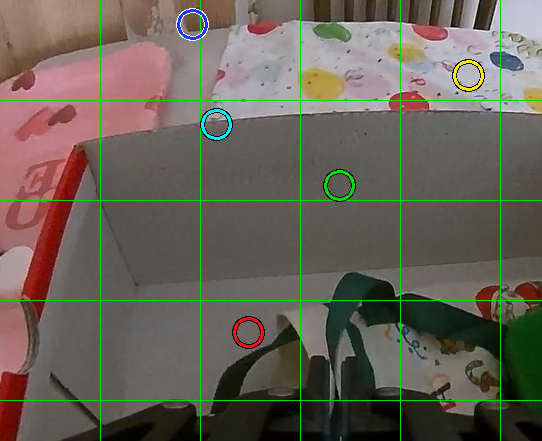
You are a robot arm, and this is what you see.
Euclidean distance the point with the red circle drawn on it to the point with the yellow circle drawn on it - 33.3 cm
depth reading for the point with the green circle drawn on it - 23.2 cm
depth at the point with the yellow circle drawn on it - 42.7 cm
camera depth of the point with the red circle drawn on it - 25.5 cm
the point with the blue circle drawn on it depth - 52.4 cm
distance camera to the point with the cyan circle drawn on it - 20.9 cm
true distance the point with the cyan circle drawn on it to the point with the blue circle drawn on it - 37.2 cm
